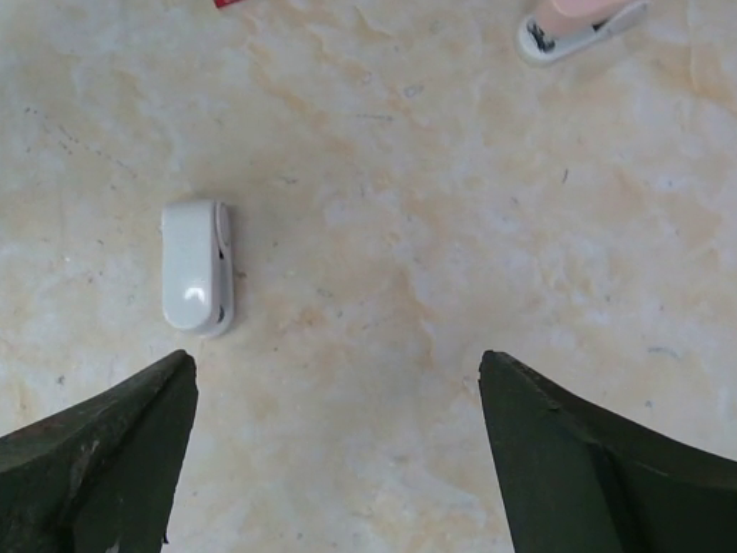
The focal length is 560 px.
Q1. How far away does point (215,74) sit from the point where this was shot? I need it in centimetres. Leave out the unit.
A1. 29.1

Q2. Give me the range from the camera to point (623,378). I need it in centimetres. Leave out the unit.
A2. 28.2

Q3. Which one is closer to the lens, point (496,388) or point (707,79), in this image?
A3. point (496,388)

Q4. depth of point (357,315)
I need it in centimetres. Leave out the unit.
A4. 27.9

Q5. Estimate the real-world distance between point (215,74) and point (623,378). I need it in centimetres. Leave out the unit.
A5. 26.1

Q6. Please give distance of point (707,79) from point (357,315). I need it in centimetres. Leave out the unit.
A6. 22.9

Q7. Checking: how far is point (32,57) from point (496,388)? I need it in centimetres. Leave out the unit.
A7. 29.3

